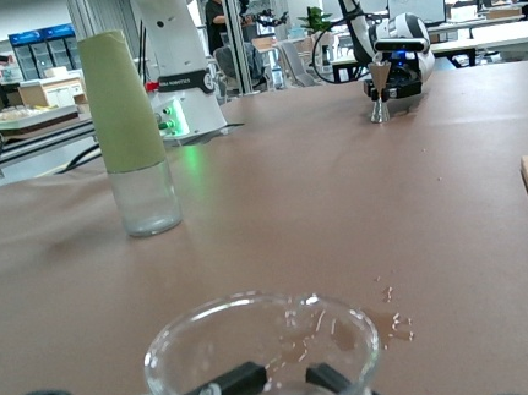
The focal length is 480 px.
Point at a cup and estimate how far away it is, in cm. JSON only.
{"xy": [262, 394], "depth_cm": 13.7}
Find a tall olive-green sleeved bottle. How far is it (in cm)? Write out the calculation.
Position in the image: (123, 119)
Edge pixels: (99, 35), (156, 232)
Size in the image = sqrt((156 - 99)^2 + (232 - 35)^2) = 205 px
Real size: about 22.9 cm
Depth = focal length * real size / size in the image = 480 * 22.9 / 205 = 53.6 cm
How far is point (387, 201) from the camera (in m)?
0.562
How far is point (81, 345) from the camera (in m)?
0.372
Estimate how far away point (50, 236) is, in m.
0.616
